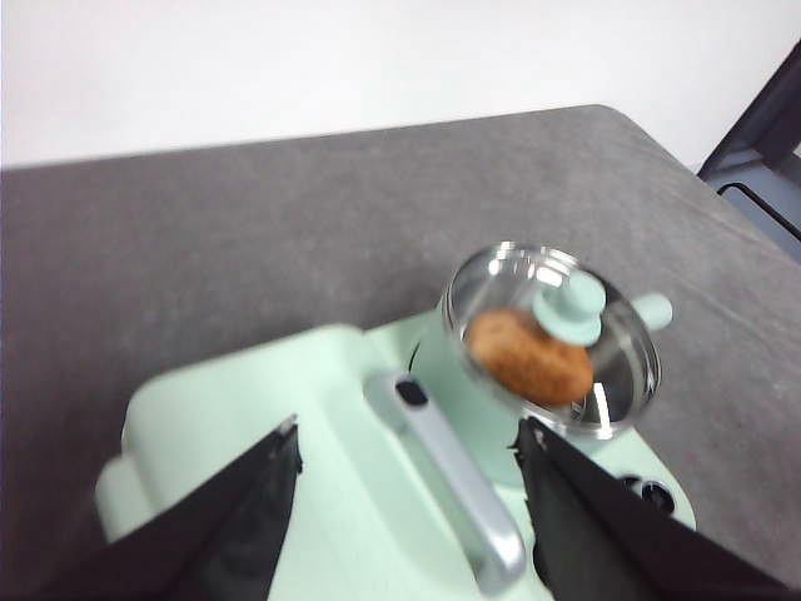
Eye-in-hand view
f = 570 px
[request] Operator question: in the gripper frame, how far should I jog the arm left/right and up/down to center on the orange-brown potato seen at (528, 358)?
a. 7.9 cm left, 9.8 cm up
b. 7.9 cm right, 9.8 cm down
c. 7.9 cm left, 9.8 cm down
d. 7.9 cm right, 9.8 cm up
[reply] b.
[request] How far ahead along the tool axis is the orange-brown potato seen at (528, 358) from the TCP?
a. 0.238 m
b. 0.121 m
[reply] a.
